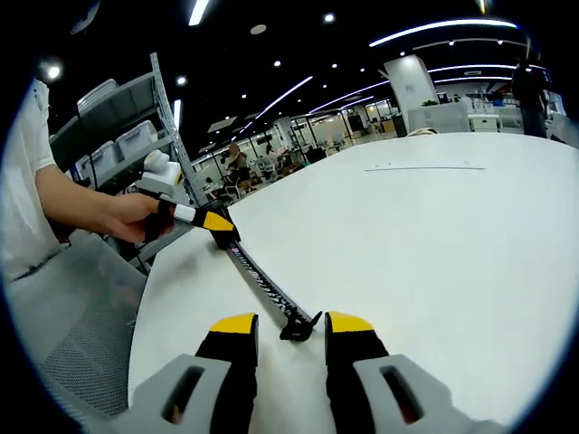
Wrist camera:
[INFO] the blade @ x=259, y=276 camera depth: 193 millimeters.
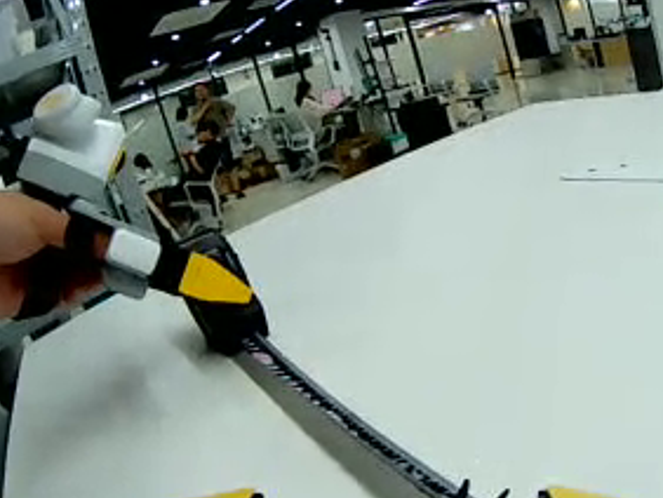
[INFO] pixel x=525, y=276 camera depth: 314 millimeters.
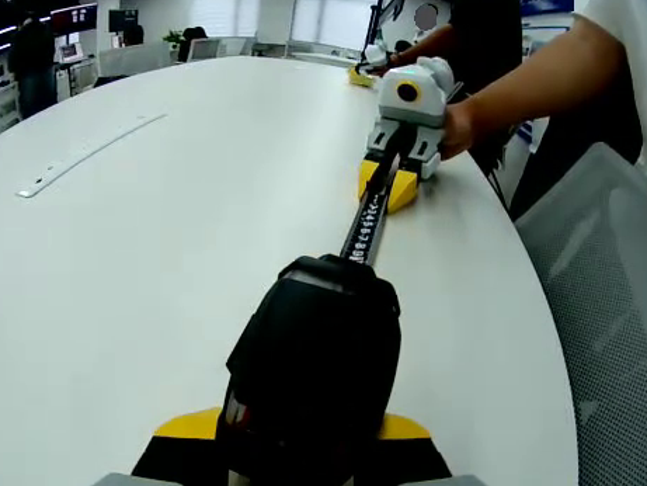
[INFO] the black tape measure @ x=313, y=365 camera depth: 66 millimeters.
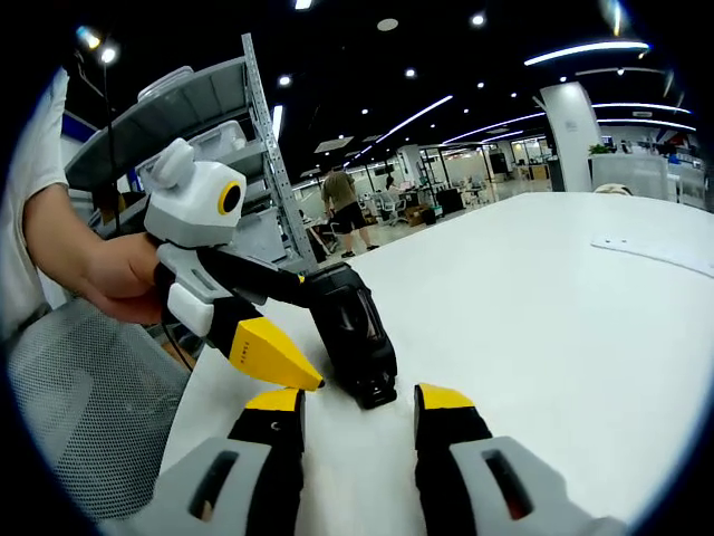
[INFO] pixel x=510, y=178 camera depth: 5009 millimeters.
